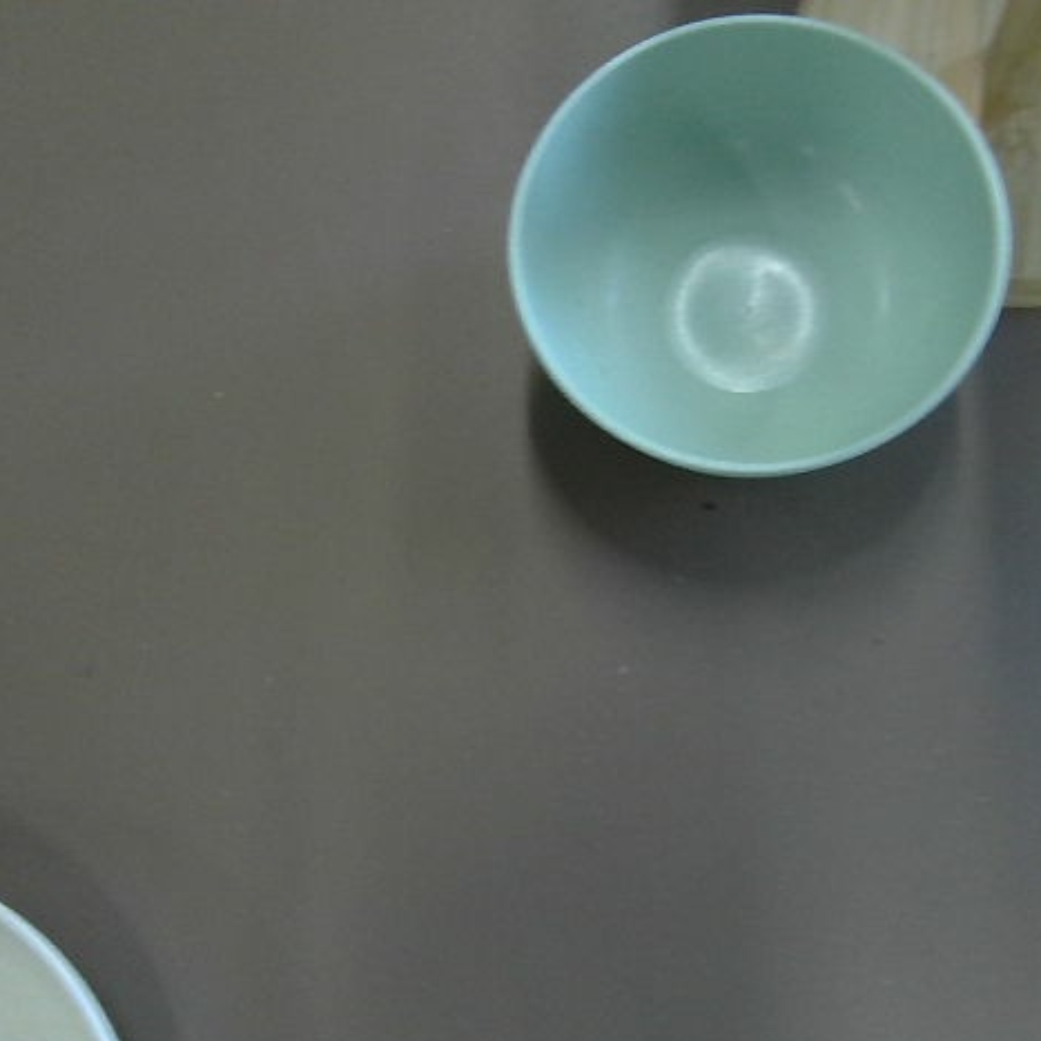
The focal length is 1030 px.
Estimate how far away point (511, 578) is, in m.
0.327
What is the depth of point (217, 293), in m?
0.357
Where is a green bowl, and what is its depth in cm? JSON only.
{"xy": [761, 241], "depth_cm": 32.8}
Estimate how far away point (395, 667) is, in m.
0.326
